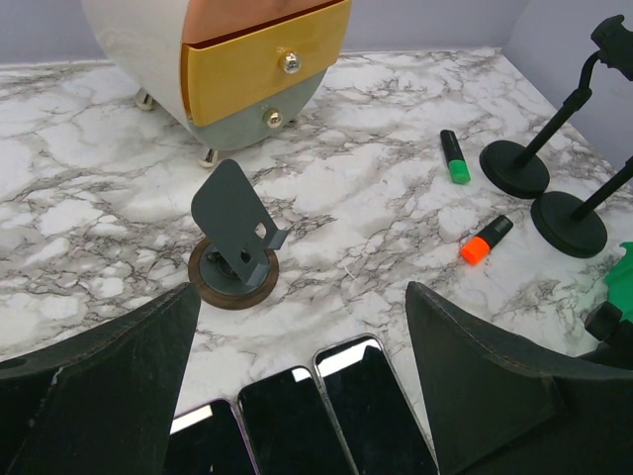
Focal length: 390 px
> how far left-right is the brown disc @ [229, 302] relative to the hand
left 8.3cm
> how far left-right is the small stand @ [233, 264] relative to the hand
left 6.7cm
> how far left-right is the phone @ [383, 435] relative to the hand
right 6.4cm
> How far in the gripper's pointing direction does the small stand @ [233, 264] lie beyond the fingertips?
11.8cm
> Estimate how much forward motion is left before the fingertips draw level with the phone @ [383, 435].
0.8cm
